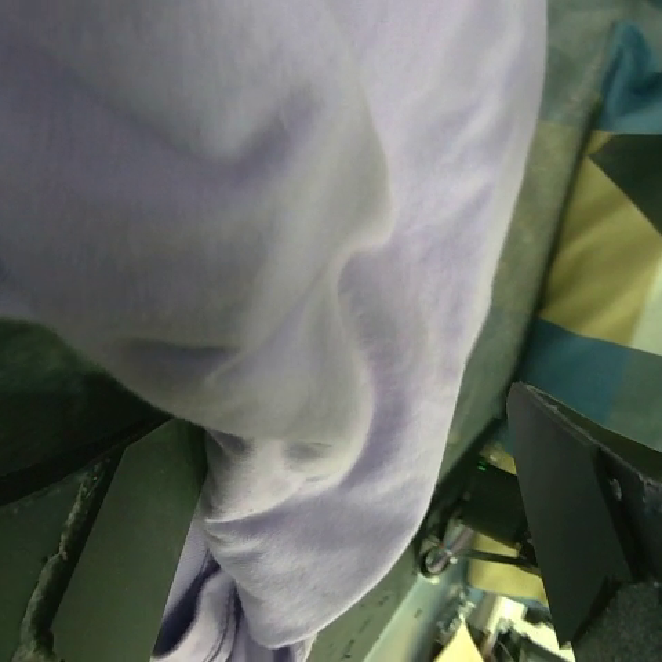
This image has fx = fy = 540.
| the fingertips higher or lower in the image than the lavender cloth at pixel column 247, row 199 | Lower. |
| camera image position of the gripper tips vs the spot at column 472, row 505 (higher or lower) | Higher. |
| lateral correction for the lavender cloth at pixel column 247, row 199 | Left. |
